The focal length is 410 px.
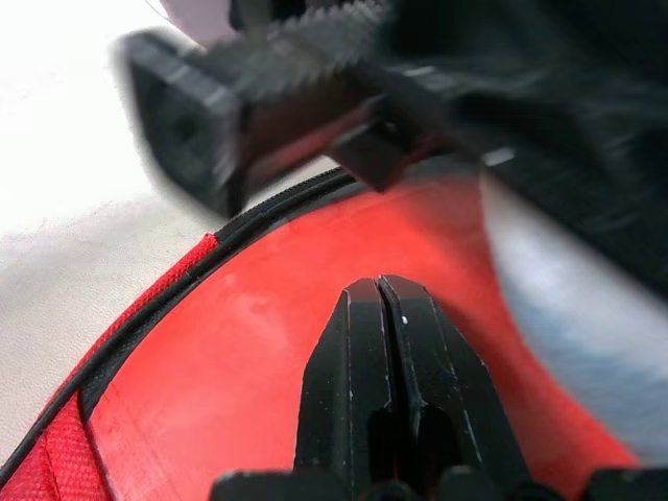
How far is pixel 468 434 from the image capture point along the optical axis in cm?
5.7

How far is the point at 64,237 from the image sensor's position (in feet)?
0.494

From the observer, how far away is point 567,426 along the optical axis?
0.076 metres

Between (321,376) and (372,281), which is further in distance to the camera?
(372,281)

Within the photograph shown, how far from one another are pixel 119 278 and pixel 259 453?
0.258 ft

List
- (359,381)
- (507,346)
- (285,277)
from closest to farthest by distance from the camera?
(359,381)
(507,346)
(285,277)

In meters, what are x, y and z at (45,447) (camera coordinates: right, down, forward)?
(-0.072, 0.050, 0.103)

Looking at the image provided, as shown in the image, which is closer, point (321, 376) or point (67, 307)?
point (321, 376)

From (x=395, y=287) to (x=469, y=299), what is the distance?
22 mm

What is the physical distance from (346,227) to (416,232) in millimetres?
20

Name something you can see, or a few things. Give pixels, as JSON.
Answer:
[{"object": "table tennis paddle", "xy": [262, 386]}]

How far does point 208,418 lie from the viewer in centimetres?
10.0

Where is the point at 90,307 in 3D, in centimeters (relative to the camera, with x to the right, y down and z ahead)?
(-7.7, 1.8, 13.2)

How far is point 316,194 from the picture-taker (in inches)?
5.09

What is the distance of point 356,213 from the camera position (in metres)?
0.120

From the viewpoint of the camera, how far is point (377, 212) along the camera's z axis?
11.8 cm

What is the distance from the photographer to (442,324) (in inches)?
2.88
